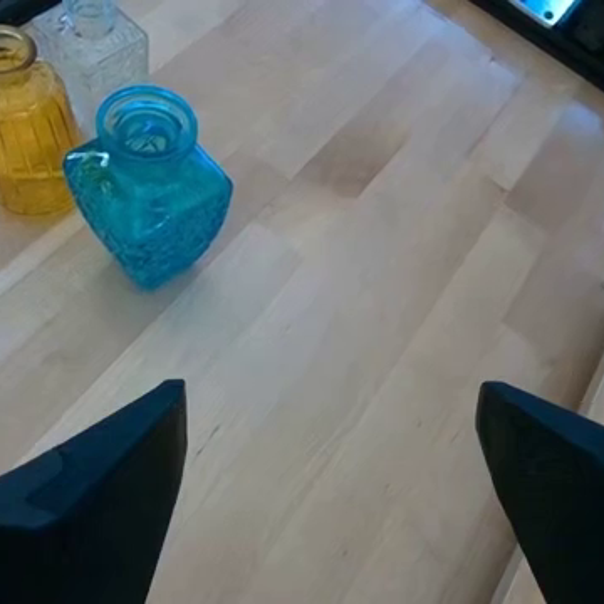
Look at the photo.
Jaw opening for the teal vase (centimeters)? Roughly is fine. 8
